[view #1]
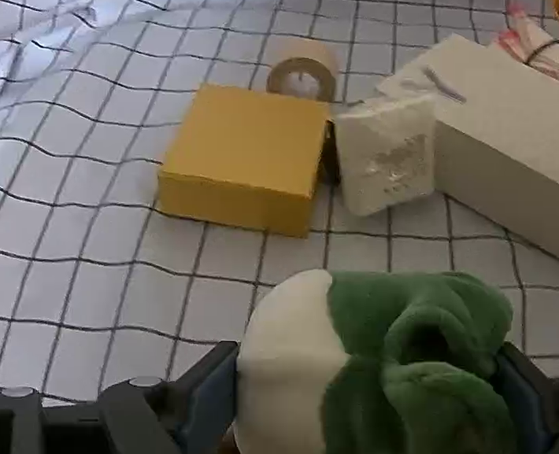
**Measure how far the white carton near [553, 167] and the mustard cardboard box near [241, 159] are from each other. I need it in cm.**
Approximately 16.5 cm.

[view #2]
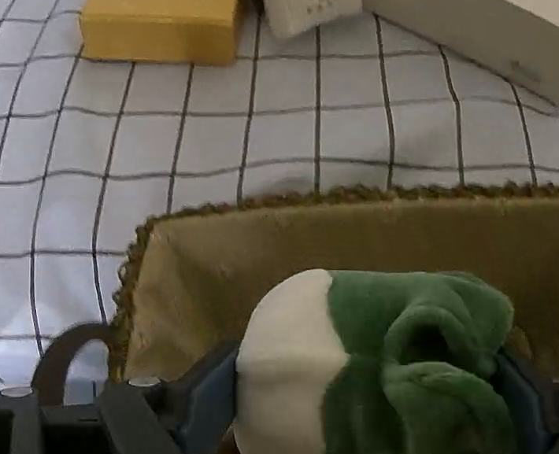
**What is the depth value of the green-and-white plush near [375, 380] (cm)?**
Approximately 11.8 cm.

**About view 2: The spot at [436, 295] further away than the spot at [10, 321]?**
No.

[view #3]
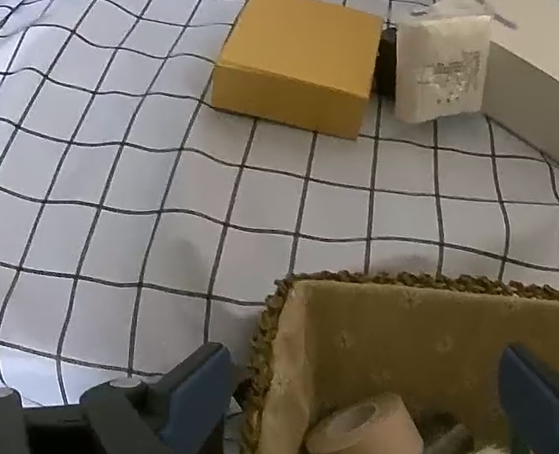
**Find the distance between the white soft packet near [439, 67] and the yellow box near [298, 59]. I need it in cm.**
Approximately 7.6 cm.

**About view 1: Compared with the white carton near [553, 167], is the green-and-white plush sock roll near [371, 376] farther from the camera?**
No.

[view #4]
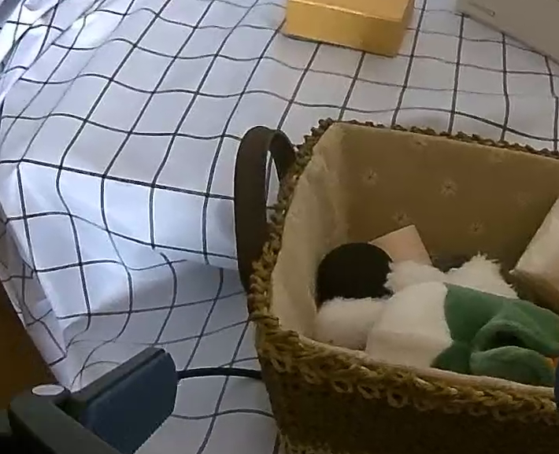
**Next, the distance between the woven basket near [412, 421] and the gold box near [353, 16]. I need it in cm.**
Approximately 29.3 cm.

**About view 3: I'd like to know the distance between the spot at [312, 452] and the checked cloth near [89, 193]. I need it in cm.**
Approximately 16.7 cm.

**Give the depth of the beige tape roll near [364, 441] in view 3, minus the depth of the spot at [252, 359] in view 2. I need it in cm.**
10.3 cm.

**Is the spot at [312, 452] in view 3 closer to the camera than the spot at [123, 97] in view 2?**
Yes.

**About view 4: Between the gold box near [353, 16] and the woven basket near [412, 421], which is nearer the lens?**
The woven basket.

